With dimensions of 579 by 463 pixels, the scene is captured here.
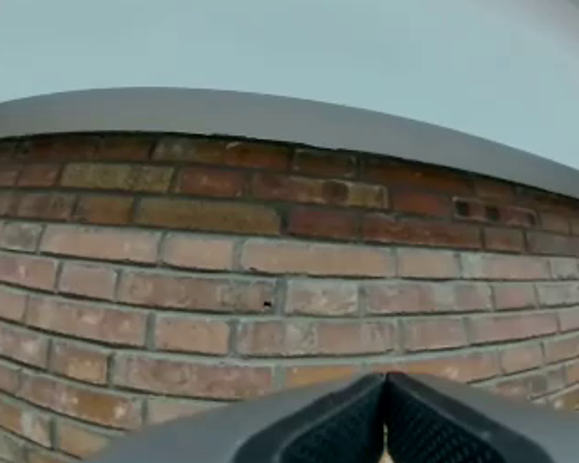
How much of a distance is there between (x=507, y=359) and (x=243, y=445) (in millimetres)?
489

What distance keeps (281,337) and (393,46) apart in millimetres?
485

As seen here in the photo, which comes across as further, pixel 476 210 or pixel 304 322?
pixel 476 210

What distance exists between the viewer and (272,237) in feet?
1.37

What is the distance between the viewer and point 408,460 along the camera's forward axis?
0.256 ft

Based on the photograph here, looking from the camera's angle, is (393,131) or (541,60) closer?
(393,131)

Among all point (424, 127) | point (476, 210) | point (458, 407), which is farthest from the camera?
point (476, 210)

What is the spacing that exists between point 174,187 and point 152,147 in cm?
9.5

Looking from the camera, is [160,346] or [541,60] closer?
[160,346]

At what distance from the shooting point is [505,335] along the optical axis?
1.141 ft

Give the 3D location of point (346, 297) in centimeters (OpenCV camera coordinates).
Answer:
(7.9, 9.6, 38.3)

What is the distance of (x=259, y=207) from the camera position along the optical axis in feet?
1.42

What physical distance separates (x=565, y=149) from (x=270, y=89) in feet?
1.74

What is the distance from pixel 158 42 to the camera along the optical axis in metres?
0.37

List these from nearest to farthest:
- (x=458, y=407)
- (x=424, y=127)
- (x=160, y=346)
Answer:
(x=458, y=407) → (x=424, y=127) → (x=160, y=346)

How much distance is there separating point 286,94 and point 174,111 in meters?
0.16

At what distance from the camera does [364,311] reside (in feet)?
1.24

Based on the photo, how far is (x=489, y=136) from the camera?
0.32m

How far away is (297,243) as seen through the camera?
414 mm

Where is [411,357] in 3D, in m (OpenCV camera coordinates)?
(0.170, 0.188, 0.349)

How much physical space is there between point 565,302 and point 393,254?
0.41 meters

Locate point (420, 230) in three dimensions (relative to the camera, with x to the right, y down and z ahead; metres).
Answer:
(0.216, -0.003, 0.418)

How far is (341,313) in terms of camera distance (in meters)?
0.38
